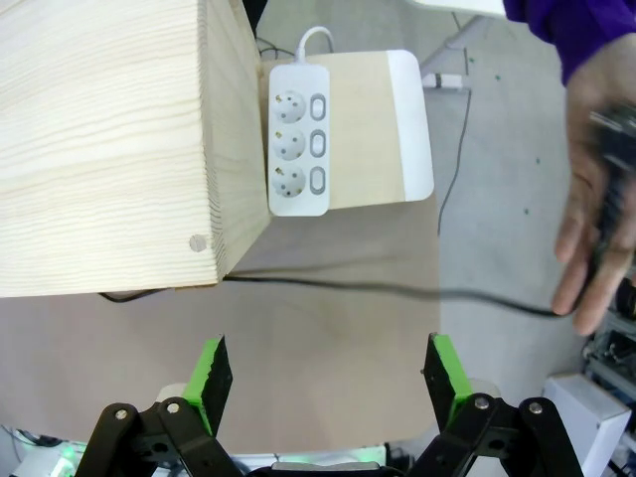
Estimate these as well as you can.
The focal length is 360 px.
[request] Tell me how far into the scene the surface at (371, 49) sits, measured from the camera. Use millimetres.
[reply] 1281
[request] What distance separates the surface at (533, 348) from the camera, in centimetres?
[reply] 155.5
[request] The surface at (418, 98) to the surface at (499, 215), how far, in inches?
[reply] 47.9
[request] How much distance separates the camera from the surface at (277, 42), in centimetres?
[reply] 126.2
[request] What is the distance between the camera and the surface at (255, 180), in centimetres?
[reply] 31.6
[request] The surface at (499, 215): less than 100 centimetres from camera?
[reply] no
